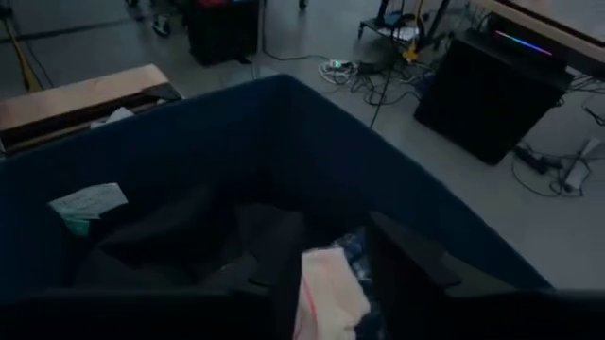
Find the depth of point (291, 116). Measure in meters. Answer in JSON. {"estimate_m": 0.36}
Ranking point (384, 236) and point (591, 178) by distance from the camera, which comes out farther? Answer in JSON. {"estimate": "point (591, 178)"}
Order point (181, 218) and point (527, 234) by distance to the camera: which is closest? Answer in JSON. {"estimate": "point (181, 218)"}
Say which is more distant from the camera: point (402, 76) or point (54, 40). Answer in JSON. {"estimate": "point (402, 76)"}
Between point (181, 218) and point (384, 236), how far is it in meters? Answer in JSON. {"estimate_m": 0.29}
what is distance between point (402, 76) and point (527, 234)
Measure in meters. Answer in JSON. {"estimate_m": 1.43}
